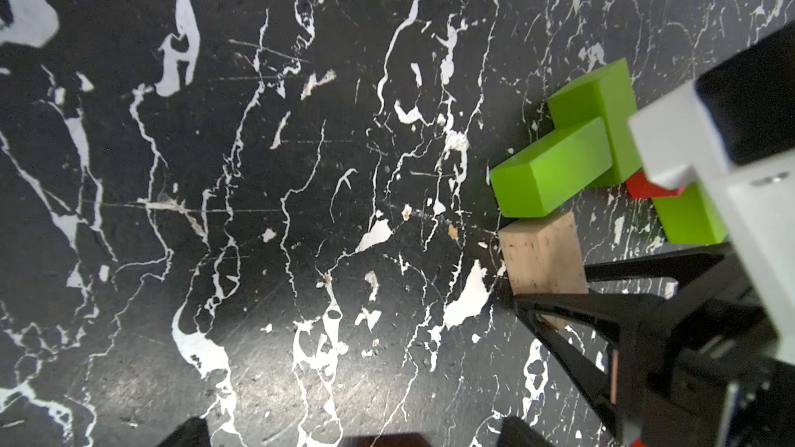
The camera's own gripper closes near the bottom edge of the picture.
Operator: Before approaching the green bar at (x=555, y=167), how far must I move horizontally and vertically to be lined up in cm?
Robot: 10.6 cm right, 5.9 cm up.
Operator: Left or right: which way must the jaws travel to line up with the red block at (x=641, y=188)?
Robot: Right.
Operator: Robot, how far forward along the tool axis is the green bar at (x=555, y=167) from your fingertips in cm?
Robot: 10.2 cm.
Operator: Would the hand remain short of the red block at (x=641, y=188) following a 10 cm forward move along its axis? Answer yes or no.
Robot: Yes.
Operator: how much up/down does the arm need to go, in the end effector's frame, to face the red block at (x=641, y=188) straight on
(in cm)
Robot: 3.6 cm up.
